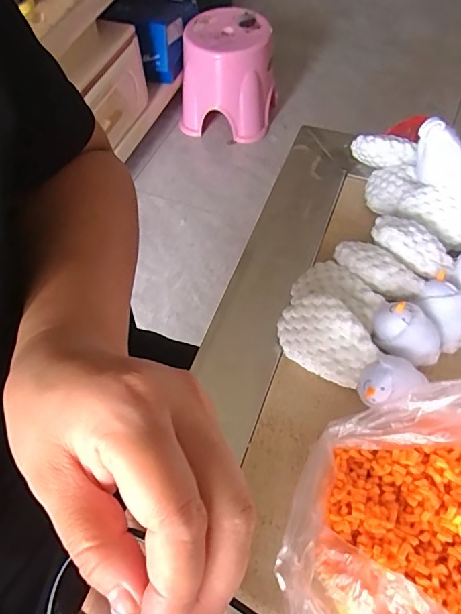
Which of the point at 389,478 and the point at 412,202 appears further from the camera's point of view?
the point at 412,202

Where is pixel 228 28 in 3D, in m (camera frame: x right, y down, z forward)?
(-0.007, -0.786, 1.373)

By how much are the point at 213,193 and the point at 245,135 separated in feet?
0.761

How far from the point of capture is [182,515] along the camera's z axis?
124 millimetres

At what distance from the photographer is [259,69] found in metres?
1.376

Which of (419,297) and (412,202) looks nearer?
(419,297)

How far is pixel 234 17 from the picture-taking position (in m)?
1.413

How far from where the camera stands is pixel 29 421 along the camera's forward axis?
15.1cm

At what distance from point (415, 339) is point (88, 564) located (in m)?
0.197

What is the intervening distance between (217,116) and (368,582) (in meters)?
1.461

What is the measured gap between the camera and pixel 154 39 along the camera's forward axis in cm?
132.6

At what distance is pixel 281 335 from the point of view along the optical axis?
279mm

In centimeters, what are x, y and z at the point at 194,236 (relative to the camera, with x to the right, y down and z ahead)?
(-10.3, -19.7, 131.7)

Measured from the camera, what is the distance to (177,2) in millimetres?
1437

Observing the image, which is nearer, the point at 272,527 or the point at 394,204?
the point at 272,527

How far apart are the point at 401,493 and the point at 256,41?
140.5 cm

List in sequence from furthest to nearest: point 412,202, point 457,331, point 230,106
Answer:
point 230,106, point 412,202, point 457,331

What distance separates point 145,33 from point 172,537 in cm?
146.2

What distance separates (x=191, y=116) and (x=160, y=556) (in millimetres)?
1514

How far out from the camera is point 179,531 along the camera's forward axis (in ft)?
0.401

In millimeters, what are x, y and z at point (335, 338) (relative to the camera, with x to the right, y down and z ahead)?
(59, 19, 264)

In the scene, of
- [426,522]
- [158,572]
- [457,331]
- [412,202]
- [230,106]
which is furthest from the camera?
[230,106]

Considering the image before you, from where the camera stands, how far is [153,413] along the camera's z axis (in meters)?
0.137
